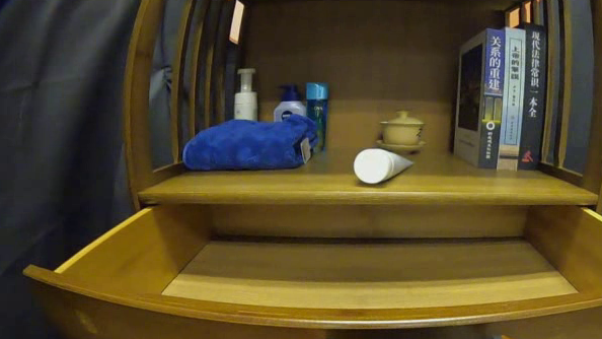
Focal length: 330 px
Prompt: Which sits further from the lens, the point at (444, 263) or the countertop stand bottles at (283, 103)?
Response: The countertop stand bottles at (283, 103) lies farther out.

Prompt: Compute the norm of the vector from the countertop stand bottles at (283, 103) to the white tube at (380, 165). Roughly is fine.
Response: I get 14 in.

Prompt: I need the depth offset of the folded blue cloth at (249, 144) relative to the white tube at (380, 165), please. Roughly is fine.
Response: The folded blue cloth at (249, 144) sits 5 in further back.

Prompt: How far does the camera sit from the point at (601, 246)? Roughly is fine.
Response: 9 in from the camera.

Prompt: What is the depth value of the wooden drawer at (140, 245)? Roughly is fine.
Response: The camera is 14 in from the wooden drawer at (140, 245).

